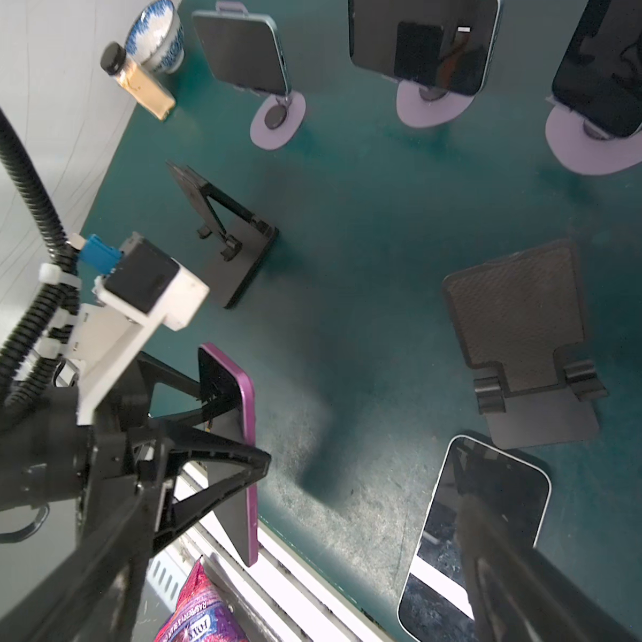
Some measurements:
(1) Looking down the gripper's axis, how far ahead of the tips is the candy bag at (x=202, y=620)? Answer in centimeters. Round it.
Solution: About 12 cm.
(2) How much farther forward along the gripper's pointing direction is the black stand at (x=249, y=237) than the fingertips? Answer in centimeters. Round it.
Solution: 38 cm more.
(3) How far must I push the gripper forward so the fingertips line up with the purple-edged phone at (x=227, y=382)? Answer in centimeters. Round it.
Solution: 12 cm along the approach axis.
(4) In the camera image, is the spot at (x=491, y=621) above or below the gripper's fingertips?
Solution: The spot at (x=491, y=621) appears below the gripper's fingertips in the camera image.
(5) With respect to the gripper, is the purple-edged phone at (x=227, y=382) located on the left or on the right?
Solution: It's left for the purple-edged phone at (x=227, y=382).
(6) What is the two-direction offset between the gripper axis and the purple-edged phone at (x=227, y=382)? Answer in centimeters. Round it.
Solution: Go 5 cm left and 5 cm down.
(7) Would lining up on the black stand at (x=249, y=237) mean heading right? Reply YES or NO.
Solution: NO
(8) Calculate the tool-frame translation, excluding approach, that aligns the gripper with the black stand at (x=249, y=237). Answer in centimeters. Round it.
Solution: Shift 6 cm left and 4 cm down.
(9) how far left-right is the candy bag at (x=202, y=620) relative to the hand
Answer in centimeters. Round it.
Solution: Around 9 cm left.
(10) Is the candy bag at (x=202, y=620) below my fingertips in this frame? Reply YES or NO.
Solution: YES.
